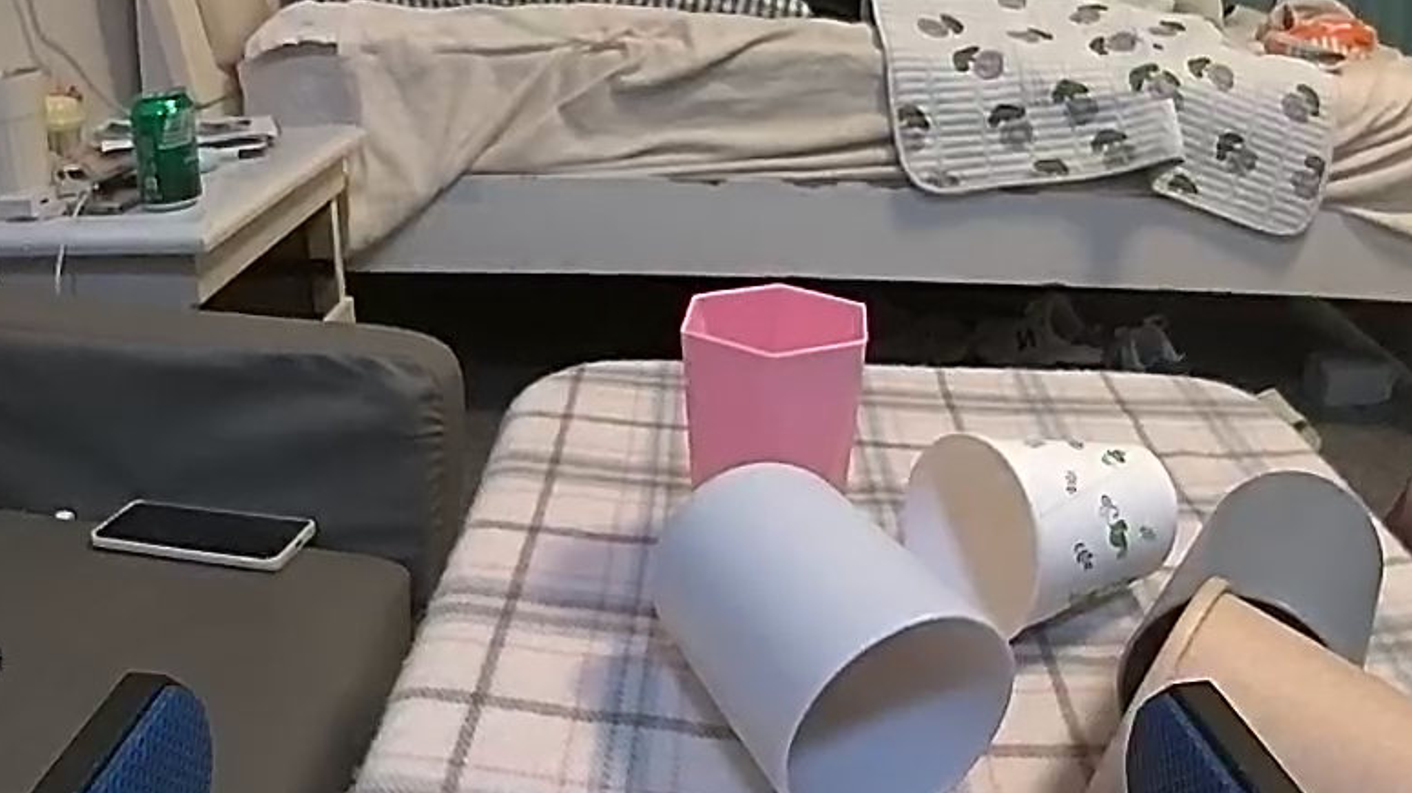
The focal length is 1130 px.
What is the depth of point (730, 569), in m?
0.307
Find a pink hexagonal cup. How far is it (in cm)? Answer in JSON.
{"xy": [772, 360], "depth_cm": 35.9}
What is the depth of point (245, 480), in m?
0.797
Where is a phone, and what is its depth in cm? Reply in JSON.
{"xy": [183, 533], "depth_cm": 77.3}
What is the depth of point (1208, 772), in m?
0.088
